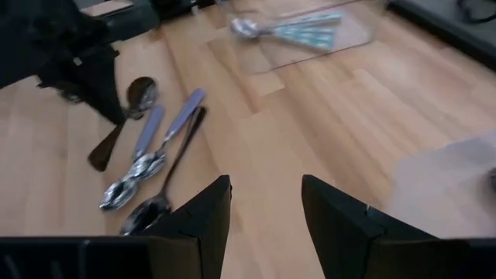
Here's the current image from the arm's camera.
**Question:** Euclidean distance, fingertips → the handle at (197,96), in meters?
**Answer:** 0.291 meters

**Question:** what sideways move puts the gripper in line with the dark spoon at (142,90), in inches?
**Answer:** left by 6.6 inches

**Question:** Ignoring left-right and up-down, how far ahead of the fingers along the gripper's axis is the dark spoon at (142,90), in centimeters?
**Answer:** 28.2 centimeters

